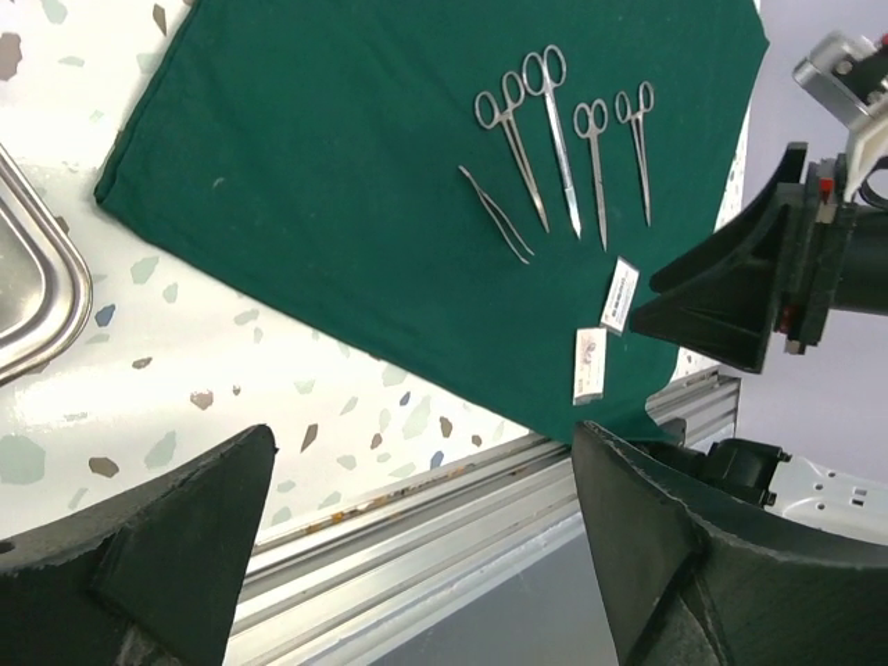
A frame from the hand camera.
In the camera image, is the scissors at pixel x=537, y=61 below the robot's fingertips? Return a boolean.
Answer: False.
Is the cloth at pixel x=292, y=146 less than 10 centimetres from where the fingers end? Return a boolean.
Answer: false
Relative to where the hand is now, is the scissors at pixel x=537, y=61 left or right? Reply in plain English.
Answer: Compared with the jaws, the scissors at pixel x=537, y=61 is off to the right.
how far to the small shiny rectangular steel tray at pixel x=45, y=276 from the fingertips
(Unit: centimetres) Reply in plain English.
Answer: The gap between the jaw tips and the small shiny rectangular steel tray at pixel x=45, y=276 is about 18.6 centimetres.
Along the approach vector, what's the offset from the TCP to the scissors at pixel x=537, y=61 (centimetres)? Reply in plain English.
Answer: Counting only the direction the gripper points, the scissors at pixel x=537, y=61 is ahead of the jaw tips by 36.1 centimetres.
